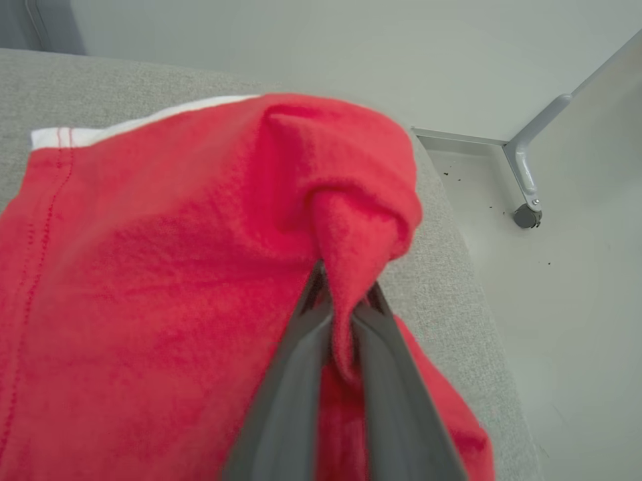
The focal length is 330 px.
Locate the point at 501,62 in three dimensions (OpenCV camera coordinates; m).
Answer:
(0.376, -0.372, 0.666)

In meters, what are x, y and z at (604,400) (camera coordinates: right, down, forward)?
(0.510, 0.289, 0.562)

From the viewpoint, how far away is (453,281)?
0.260 metres

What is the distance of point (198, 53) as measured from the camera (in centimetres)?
53.2

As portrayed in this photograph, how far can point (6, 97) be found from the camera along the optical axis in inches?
7.88

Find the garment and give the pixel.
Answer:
(155,267)

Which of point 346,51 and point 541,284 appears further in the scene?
point 541,284

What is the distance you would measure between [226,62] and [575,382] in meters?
0.842

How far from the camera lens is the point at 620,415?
1.852ft

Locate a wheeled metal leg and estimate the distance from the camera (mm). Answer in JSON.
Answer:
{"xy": [526, 214], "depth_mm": 761}

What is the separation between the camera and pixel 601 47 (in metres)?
0.664

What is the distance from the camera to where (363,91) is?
665mm

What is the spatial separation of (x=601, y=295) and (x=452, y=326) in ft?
2.289

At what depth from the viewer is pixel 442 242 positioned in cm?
28.0

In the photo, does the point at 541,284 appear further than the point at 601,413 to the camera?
Yes

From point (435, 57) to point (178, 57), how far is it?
1.530 feet

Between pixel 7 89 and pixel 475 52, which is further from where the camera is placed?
pixel 475 52

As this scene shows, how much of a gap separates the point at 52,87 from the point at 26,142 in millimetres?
54

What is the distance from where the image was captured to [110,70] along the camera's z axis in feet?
0.794
